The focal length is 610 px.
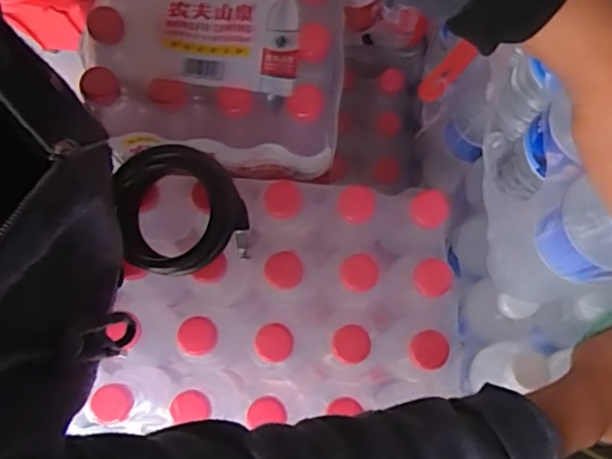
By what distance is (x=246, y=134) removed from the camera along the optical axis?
0.587 meters

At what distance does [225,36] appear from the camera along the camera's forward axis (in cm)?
54.2

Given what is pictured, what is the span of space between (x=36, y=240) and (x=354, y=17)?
573mm

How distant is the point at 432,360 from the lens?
0.482m

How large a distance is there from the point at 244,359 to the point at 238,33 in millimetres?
304

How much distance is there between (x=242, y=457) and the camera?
1.016 ft

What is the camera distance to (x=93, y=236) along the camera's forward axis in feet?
1.054

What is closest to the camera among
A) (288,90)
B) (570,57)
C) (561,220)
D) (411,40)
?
(570,57)

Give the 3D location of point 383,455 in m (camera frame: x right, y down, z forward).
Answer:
(0.045, 0.130, 0.348)

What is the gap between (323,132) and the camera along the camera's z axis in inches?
22.97

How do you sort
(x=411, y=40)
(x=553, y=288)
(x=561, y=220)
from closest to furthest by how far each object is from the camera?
(x=561, y=220) < (x=553, y=288) < (x=411, y=40)

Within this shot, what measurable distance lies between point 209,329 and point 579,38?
1.125 ft

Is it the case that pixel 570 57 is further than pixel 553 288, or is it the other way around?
pixel 553 288

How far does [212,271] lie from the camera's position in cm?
49.7

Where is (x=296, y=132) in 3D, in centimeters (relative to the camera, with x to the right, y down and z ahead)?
(-0.9, -9.4, 58.6)

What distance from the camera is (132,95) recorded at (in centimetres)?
56.0

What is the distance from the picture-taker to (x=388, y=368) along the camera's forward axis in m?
0.563

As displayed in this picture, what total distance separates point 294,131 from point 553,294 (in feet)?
0.905

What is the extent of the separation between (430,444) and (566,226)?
14.8 centimetres

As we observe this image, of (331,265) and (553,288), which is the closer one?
(553,288)

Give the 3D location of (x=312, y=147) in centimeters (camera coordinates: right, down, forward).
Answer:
(0.6, -7.9, 58.7)

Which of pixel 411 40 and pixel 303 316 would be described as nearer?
pixel 303 316

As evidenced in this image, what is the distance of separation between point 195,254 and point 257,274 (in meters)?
0.119
